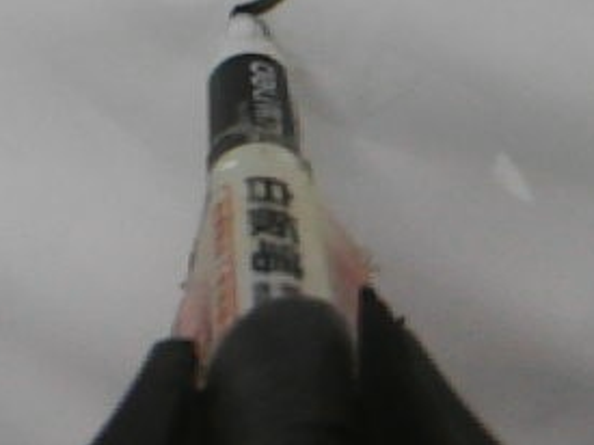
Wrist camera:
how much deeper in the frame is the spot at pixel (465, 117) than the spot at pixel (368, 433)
10.1 cm

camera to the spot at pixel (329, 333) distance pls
11.6 cm

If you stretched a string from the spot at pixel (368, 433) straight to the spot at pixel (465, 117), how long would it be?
11.0 cm

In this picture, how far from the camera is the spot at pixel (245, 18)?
20.4 cm

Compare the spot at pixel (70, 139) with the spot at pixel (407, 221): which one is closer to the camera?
the spot at pixel (407, 221)

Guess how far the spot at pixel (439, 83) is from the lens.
19.3 cm

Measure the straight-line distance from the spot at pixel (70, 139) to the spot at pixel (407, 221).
8.7 cm

